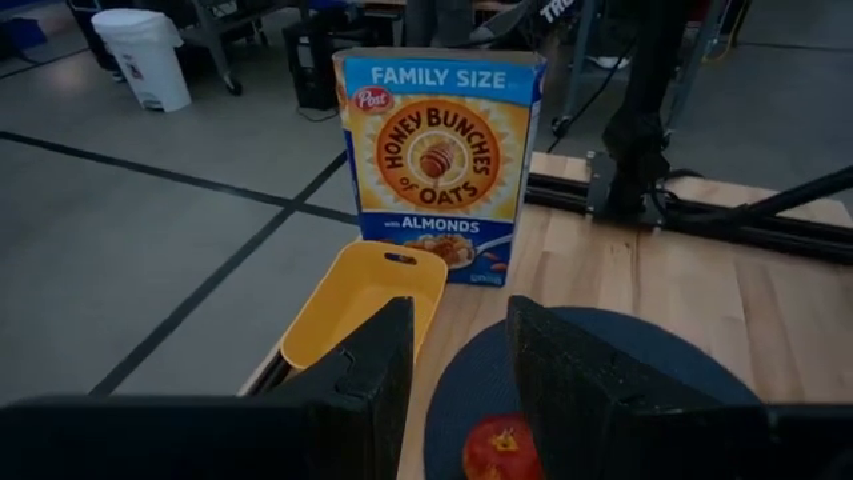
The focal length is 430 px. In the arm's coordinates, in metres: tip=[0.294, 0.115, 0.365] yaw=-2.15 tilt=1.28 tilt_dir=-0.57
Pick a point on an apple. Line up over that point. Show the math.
Apple: at (503, 447)
Going straight down, the gripper lands: below the image
Gap right in the image ≈ 0.042 m
Gap up in the image ≈ 0.118 m
Image right, in the arm's axes = (cos(yaw), sin(yaw)) = (cos(-2.15), sin(-2.15)) = (-0.547, -0.837)
Image up, in the arm's axes = (-sin(yaw), cos(yaw)) = (0.837, -0.547)
Move = gap right * image right + gap up * image up = 0.042 * (-0.547, -0.837) + 0.118 * (0.837, -0.547) = (0.076, -0.100) m
Target = tip + move = (0.294, 0.115) + (0.076, -0.100) = (0.370, 0.015) m
Distance to move = sqrt(0.076^2 + (-0.100)^2) = 0.126 m
Lined up to begin with (within 0.02 m)? 0.126 >= 0.02, so no
